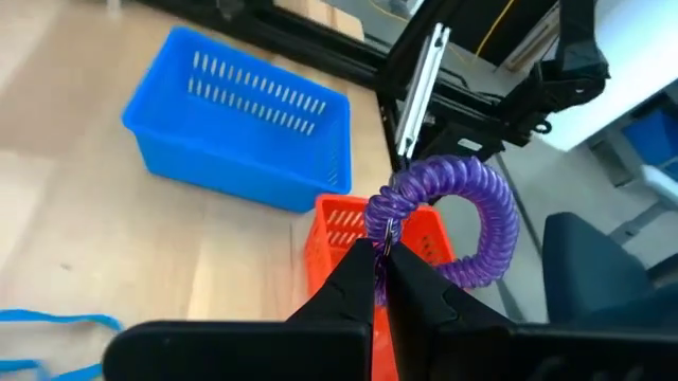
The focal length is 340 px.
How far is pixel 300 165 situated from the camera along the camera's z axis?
0.32m

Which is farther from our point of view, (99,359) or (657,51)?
(657,51)

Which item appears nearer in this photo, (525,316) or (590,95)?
(590,95)

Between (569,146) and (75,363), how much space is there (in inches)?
135.06

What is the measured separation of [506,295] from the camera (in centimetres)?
150.7

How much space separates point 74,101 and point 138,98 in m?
0.09

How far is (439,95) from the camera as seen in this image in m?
0.49

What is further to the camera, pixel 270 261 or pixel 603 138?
pixel 603 138

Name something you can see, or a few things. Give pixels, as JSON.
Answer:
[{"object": "purple coil ring", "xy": [465, 216]}, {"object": "red basket", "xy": [359, 229]}]

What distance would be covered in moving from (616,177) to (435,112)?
3526mm

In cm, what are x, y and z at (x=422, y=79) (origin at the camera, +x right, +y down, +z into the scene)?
(9.2, -13.1, 39.3)

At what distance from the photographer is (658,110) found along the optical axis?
272.7 centimetres

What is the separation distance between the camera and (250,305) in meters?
0.23

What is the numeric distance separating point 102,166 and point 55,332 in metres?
0.11

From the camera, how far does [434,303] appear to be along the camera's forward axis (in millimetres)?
66

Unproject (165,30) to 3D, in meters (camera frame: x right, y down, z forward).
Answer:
(-0.176, -0.164, 0.339)

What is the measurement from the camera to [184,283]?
0.727 feet

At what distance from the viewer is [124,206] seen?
0.23m
